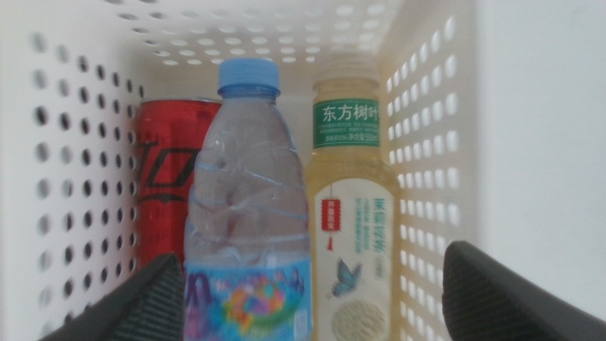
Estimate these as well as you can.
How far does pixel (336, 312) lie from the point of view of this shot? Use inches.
roughly 9.2 in
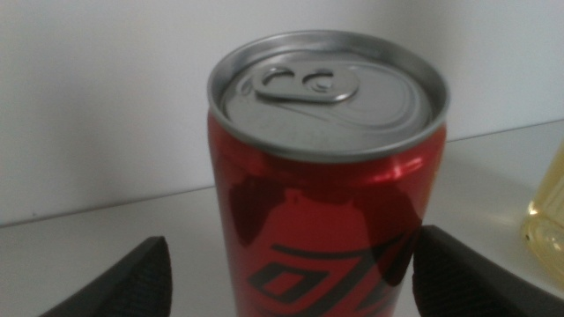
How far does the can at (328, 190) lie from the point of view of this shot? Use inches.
roughly 5.7 in
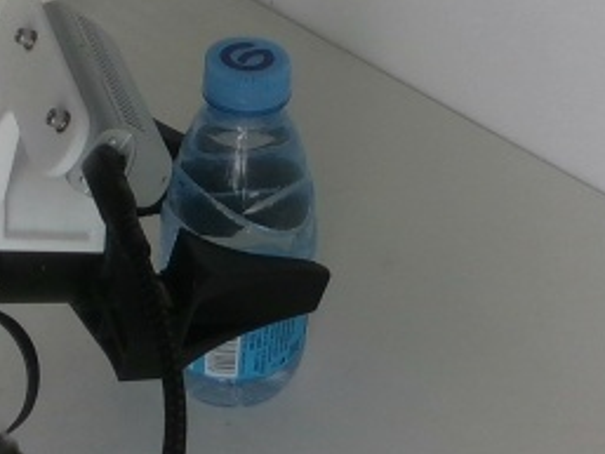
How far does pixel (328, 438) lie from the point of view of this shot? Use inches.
roughly 18.3 in
